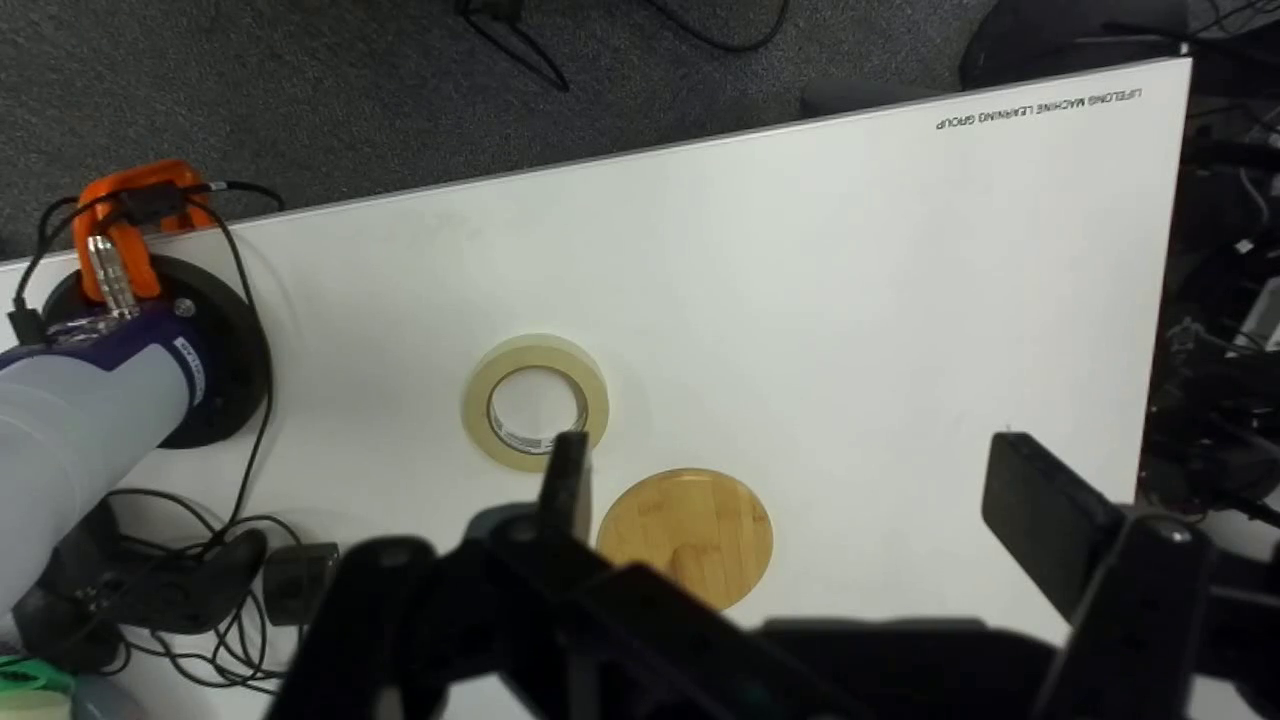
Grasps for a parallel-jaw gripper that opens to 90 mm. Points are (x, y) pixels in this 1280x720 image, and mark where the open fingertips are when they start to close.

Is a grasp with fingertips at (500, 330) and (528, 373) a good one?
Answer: Yes

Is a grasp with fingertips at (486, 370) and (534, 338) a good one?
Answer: No

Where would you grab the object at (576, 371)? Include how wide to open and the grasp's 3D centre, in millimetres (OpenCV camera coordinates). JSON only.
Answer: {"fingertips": [[468, 443], [514, 408]], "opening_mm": 52, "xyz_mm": [-127, 55, 620]}

